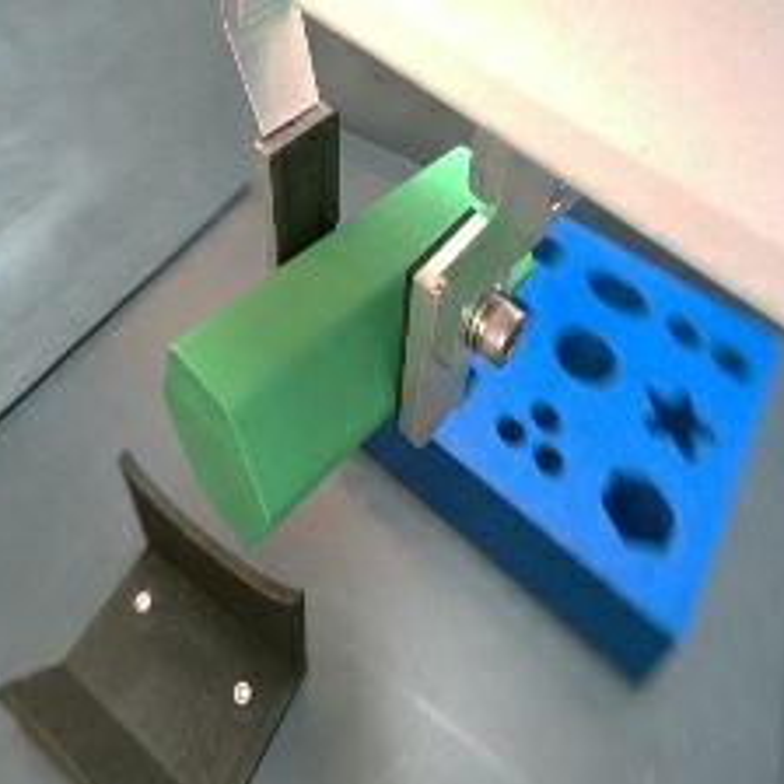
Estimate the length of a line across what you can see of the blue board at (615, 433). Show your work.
Physical span ~ 24.0 cm
Edge pixels: (502, 566), (725, 306)
Apparent span = sqrt((725 - 502)**2 + (566 - 306)**2) = 343 px
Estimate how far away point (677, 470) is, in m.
0.34
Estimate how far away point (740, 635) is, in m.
0.34
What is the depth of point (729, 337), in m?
0.39
